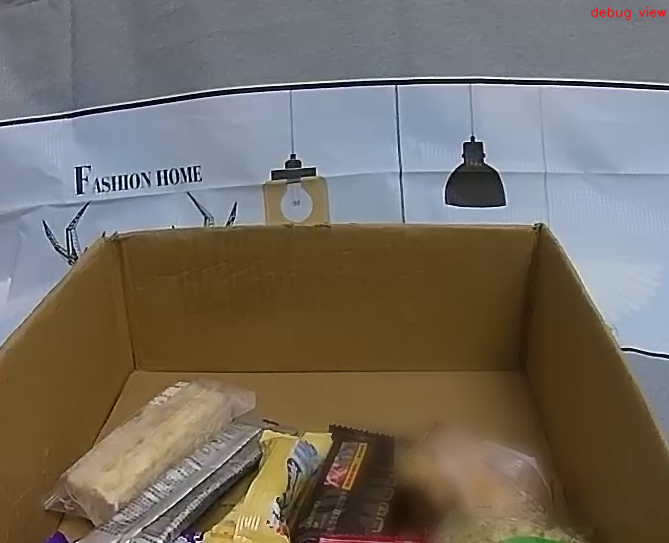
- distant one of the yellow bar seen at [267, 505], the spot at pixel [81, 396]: the spot at pixel [81, 396]
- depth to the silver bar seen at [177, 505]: 342 millimeters
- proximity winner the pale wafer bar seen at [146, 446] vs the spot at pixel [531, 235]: the pale wafer bar seen at [146, 446]
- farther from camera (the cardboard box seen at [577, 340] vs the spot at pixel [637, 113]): the spot at pixel [637, 113]
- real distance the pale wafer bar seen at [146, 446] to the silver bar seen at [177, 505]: 46 millimeters
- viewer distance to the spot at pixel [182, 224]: 711 millimeters
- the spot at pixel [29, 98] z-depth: 696 millimeters
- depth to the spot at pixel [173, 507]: 340 millimeters
